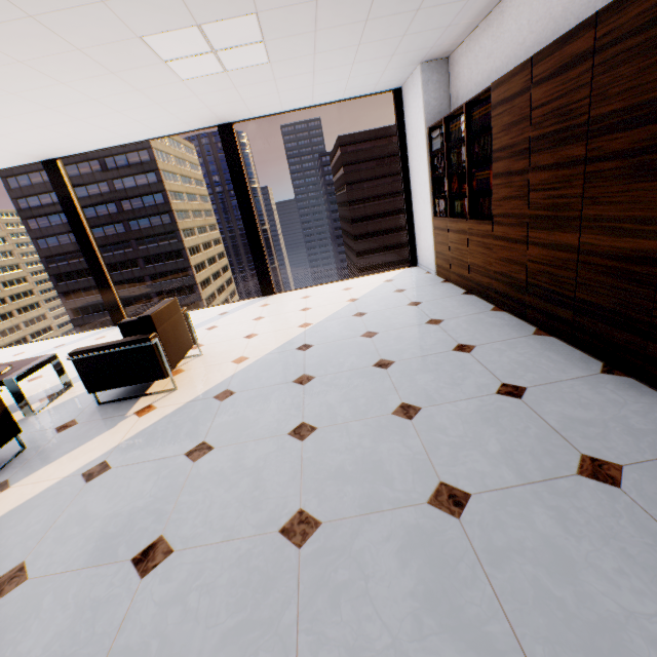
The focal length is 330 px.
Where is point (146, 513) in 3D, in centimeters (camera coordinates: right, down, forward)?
(-105, 107, 190)

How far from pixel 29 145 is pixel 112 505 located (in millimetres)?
5405

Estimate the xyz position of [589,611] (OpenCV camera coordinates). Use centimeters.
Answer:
(89, 97, 112)

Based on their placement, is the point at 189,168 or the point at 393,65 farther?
the point at 189,168

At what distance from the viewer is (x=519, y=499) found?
1550mm

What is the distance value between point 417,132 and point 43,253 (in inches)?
3082

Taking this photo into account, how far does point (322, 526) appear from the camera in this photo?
1.61 m

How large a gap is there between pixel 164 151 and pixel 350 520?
74772mm

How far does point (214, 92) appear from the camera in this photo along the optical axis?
13.6 ft

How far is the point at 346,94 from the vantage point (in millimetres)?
5262

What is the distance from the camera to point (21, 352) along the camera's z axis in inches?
235

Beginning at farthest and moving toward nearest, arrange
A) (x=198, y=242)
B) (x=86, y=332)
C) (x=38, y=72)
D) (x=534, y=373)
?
1. (x=198, y=242)
2. (x=86, y=332)
3. (x=38, y=72)
4. (x=534, y=373)

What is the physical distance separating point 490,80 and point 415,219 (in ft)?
8.18

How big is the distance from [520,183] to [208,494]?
136 inches

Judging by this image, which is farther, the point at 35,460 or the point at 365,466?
the point at 35,460

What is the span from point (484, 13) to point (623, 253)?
3.21 m

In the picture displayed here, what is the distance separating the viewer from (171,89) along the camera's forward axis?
3.81 meters

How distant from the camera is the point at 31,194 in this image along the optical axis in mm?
57344

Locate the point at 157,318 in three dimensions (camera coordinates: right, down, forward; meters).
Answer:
(-1.70, -0.10, 3.26)

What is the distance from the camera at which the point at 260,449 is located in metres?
2.24

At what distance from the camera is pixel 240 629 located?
1.27m

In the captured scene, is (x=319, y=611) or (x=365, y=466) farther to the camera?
(x=365, y=466)

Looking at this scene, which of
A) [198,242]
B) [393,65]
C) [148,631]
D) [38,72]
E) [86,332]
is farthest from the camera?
[198,242]
